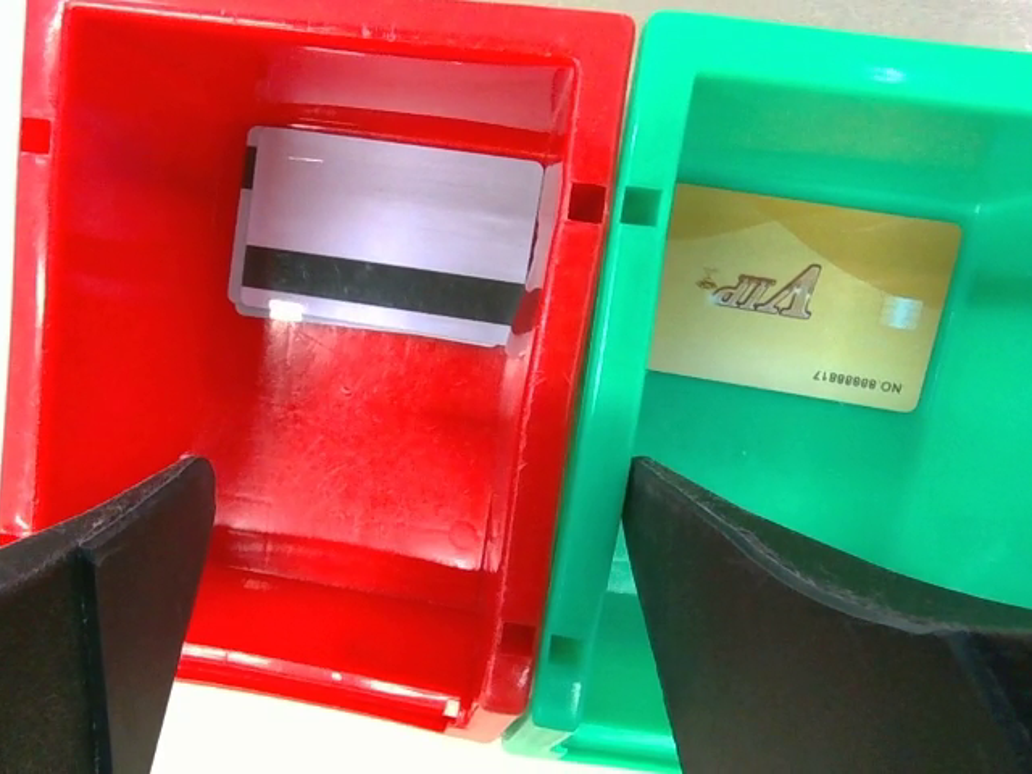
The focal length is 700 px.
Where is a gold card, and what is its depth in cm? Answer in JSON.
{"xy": [805, 282], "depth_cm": 19.9}
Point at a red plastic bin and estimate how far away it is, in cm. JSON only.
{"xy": [382, 439], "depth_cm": 21.3}
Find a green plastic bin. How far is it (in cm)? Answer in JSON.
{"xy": [900, 128], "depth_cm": 14.1}
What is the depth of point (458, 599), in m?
0.21
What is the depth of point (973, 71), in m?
0.12
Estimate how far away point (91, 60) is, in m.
0.14
